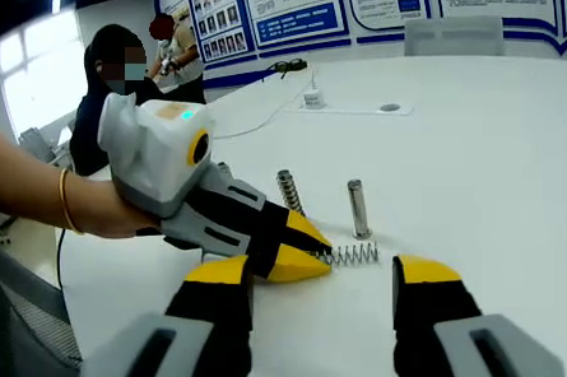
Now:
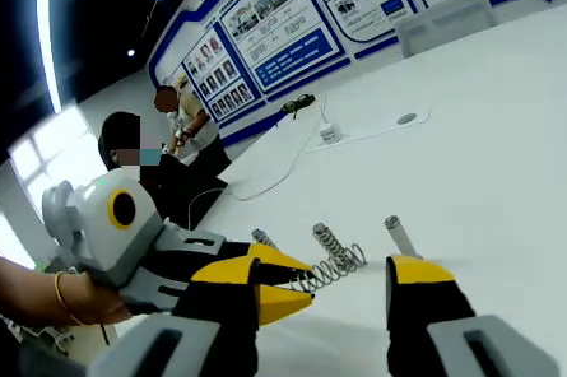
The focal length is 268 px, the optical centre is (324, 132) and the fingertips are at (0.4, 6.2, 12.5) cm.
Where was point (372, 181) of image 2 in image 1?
[343, 151]
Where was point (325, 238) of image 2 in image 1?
[287, 185]
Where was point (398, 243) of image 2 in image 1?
[355, 206]
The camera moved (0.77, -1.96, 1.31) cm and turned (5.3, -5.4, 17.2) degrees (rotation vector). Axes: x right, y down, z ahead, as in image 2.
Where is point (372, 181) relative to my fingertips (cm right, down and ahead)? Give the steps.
Match in image 1: (343, 151)
Lens distortion: too large to triangulate
Depth ≈ 36.5 cm
Right of the camera ≈ 6.7 cm
Down from the camera ≈ 6.8 cm
From the fingertips = (right, down, depth) − fingertips = (6.7, 6.8, 36.5) − (0.4, 6.2, 12.5) = (6.3, 0.6, 24.0) cm
Is that point where the fingertips would close? no
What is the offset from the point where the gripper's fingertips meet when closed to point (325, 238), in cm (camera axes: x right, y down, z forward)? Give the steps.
Match in image 1: (287, 185)
Lens distortion: too large to triangulate
Depth ≈ 23.0 cm
Right of the camera ≈ 0.1 cm
Down from the camera ≈ 9.6 cm
From the fingertips = (right, down, depth) − fingertips = (0.1, 9.6, 23.0) − (0.4, 6.2, 12.5) = (-0.3, 3.4, 10.5) cm
Is that point where the fingertips would close? no
